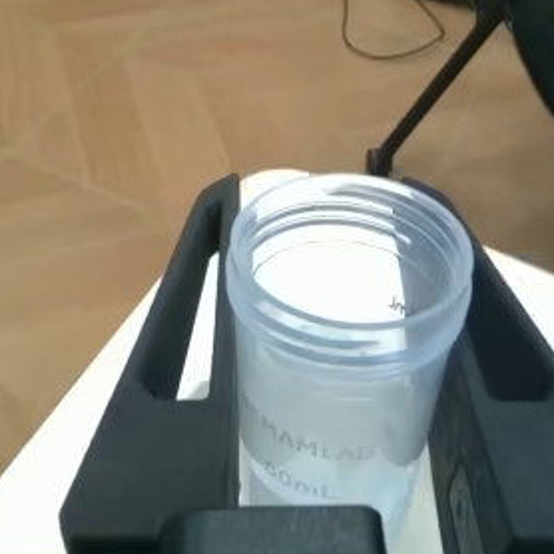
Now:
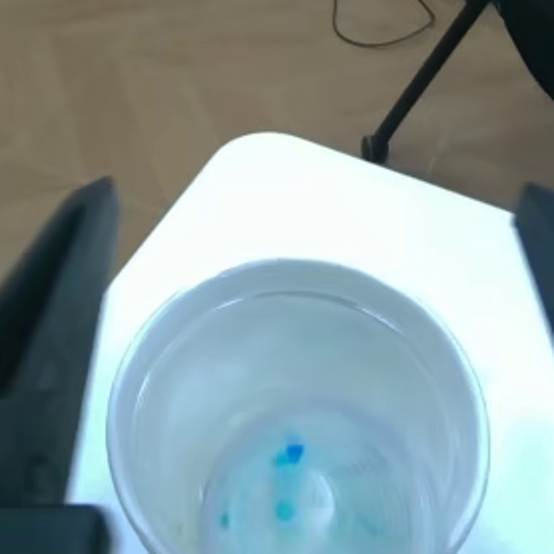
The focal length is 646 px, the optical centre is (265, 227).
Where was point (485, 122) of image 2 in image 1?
[490, 139]
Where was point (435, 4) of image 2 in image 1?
[446, 19]
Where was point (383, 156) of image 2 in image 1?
[387, 170]
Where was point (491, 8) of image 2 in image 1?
[502, 27]
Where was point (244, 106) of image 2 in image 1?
[249, 113]
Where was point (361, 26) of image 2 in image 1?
[371, 37]
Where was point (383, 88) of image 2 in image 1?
[390, 101]
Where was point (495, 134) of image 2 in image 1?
[499, 152]
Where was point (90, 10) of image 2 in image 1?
[99, 9]
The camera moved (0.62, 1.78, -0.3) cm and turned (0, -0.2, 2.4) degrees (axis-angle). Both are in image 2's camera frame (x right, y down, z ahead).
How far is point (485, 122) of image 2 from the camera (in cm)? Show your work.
Match in image 1: (490, 139)
Lens distortion: small
Corrected for the turn = (490, 139) rotated by (0, 0.2, -2.4) degrees = (489, 129)
Disparity in y = 129 - 122 = 7 px, too small to triangulate
Depth ≈ 137.4 cm
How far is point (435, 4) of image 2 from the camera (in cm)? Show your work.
Match in image 1: (446, 19)
Lens distortion: small
Corrected for the turn = (446, 19) rotated by (0, 0.2, -2.4) degrees = (440, 11)
Disparity in y = 11 - 4 = 7 px, too small to triangulate
Depth ≈ 166.7 cm
